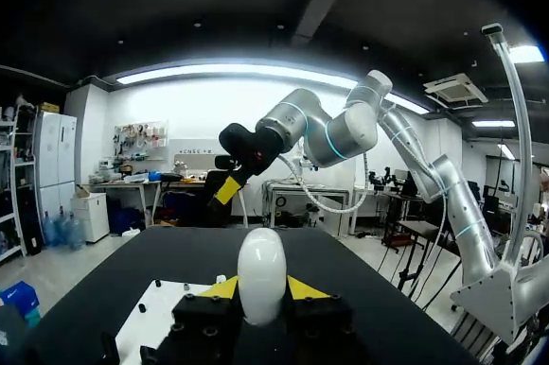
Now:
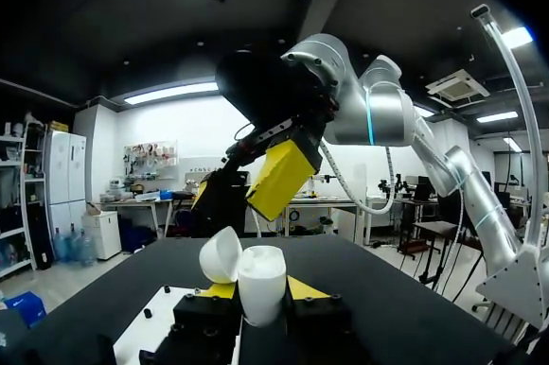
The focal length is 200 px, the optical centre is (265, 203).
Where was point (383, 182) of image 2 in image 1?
[372, 173]
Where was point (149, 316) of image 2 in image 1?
[143, 310]
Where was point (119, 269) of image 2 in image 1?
[112, 261]
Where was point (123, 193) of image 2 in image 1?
[112, 174]
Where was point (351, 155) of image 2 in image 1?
hidden
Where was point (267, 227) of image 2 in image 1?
[253, 211]
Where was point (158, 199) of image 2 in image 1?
[147, 180]
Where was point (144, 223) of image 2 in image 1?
[132, 204]
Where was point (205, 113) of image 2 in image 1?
[198, 95]
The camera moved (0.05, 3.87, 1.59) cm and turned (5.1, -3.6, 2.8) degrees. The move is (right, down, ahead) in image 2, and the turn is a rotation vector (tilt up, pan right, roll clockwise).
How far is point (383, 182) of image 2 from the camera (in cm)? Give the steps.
In image 1: (372, 173)
Lens distortion: too large to triangulate
Depth ≈ 271.2 cm
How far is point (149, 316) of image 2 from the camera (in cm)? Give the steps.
In image 1: (143, 310)
Lens distortion: too large to triangulate
Depth ≈ 22.1 cm
